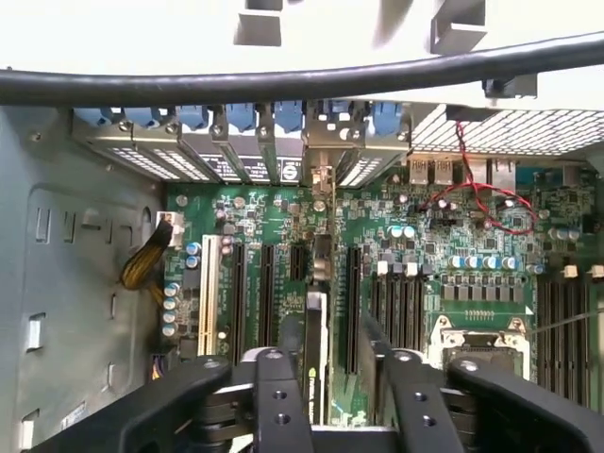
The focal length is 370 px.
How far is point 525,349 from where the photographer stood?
271 millimetres

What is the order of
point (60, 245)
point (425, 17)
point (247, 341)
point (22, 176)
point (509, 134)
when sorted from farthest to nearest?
point (425, 17) → point (247, 341) → point (509, 134) → point (60, 245) → point (22, 176)

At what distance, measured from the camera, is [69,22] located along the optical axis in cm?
29.1

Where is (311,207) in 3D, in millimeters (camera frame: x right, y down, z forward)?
(8, -17, 275)

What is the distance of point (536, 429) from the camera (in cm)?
8.0

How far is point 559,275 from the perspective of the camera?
0.891 feet

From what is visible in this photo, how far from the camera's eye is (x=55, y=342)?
159 millimetres

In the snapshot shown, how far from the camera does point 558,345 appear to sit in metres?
0.27

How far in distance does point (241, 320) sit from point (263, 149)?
137 mm

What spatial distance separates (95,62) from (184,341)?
19.5cm

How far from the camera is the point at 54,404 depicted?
0.526ft

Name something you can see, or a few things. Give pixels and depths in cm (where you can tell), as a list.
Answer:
- CPU socket [481,344]: 27.0 cm
- metal bracket [323,174]: 20.7 cm
- black cable [284,84]
- gpu [318,350]: 18.7 cm

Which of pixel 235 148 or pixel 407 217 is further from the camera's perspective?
pixel 407 217

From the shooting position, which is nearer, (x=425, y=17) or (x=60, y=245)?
(x=60, y=245)

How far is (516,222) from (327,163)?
17.1 cm

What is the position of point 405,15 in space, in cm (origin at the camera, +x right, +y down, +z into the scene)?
(8.4, -17.5, 29.8)

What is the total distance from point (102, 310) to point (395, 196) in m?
0.20

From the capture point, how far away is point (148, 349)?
25.9 centimetres
